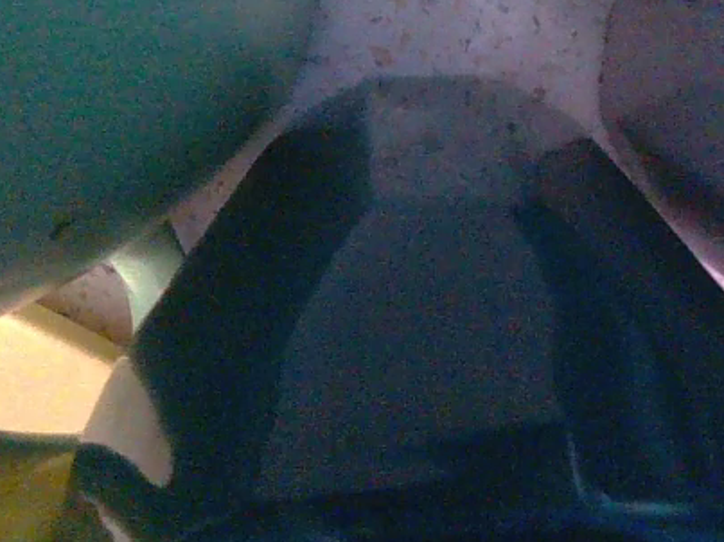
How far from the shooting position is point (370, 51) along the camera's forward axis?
13.3 centimetres

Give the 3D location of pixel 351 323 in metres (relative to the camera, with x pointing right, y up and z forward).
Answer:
(-0.001, -0.005, 0.069)

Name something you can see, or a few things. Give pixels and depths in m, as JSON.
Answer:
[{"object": "dark mug", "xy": [437, 338], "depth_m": 0.067}]

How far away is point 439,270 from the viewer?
7.4 centimetres

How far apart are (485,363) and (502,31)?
87 millimetres

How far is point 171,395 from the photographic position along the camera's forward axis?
2.82 inches

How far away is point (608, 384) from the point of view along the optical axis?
6.2 centimetres

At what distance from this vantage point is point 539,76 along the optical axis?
13.3cm

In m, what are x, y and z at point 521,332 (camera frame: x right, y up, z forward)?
(0.015, -0.006, 0.066)

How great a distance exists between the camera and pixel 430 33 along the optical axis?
0.131 metres

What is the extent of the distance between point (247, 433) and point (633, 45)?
89 mm

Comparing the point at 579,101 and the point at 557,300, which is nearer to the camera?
the point at 557,300

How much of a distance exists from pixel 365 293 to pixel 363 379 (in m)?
0.011

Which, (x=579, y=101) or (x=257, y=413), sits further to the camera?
(x=579, y=101)

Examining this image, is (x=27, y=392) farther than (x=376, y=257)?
Yes

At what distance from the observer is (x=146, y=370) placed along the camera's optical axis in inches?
3.07

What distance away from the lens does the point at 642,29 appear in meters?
0.107

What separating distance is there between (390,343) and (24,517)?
43 millimetres
